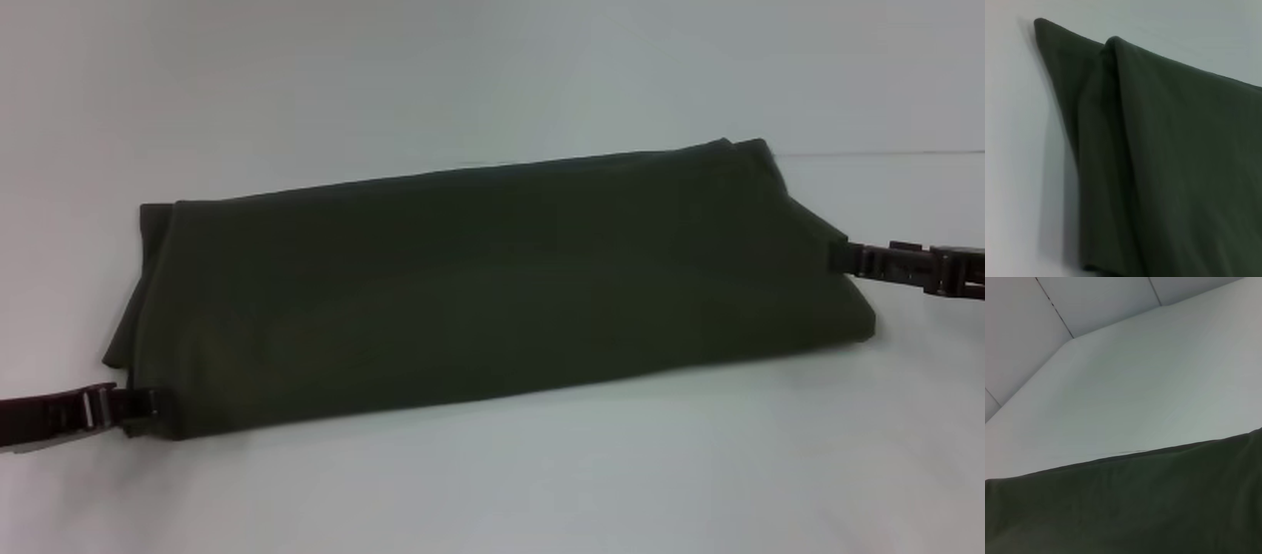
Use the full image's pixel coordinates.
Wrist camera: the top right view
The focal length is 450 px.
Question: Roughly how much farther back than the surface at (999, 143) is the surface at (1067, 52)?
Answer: The surface at (1067, 52) sits 2.6 in further back.

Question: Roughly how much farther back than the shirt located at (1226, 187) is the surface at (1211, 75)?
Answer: The surface at (1211, 75) sits 3.3 in further back.

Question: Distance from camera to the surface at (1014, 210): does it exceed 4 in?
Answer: yes

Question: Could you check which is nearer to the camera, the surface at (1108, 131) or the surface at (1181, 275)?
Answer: The surface at (1181, 275), I think.

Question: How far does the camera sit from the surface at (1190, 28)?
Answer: That's 16.4 in.

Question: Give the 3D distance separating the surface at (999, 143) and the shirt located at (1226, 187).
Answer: Approximately 5.9 in.

